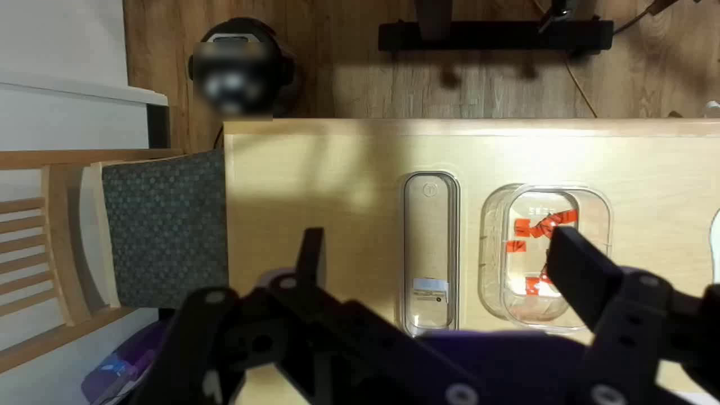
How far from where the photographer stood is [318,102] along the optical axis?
1.39 meters

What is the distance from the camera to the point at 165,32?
4.810ft

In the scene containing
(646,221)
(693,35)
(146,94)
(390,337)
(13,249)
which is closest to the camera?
(390,337)

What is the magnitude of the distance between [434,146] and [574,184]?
0.20m

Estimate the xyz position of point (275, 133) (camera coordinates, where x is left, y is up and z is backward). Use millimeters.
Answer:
(139, 111, -657)

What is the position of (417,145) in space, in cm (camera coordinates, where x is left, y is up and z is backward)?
(-8.2, 8.7, -61.8)

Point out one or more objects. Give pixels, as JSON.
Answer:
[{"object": "wider clear container", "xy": [491, 259]}, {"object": "clear narrow container", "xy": [429, 230]}]

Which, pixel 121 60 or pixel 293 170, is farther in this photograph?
pixel 121 60

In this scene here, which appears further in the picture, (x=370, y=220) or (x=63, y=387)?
(x=63, y=387)

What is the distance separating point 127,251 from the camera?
1063 millimetres

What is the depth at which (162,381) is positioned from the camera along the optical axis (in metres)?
0.08

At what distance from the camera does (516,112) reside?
4.202 ft

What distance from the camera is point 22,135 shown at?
1.04m

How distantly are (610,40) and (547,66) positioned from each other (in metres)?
0.17

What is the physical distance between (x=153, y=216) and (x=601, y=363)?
1.11 metres

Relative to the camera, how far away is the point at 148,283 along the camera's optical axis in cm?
106.3

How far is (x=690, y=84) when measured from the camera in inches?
46.82

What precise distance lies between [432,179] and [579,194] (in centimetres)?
20.5
